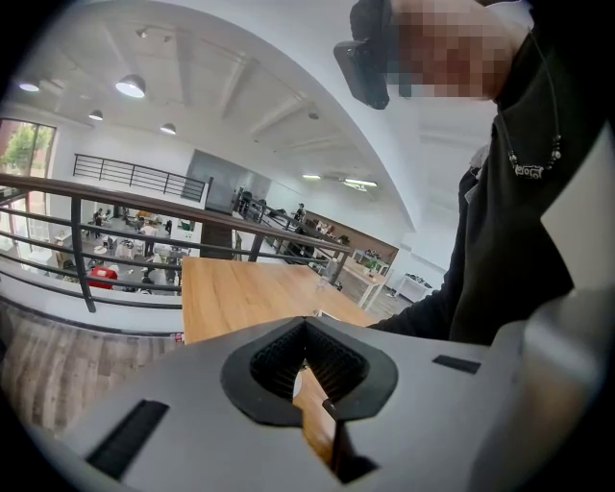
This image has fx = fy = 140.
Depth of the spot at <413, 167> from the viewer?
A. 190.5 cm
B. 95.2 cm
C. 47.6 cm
A. 190.5 cm
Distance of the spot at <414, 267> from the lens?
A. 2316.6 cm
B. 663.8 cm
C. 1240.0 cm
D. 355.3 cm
D. 355.3 cm
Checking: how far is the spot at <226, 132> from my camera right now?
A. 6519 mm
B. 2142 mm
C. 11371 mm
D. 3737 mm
D. 3737 mm
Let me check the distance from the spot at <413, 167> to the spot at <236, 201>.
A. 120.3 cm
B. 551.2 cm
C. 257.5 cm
B. 551.2 cm
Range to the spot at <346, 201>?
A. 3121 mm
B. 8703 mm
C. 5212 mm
C. 5212 mm
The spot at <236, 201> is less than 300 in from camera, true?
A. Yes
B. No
A. Yes
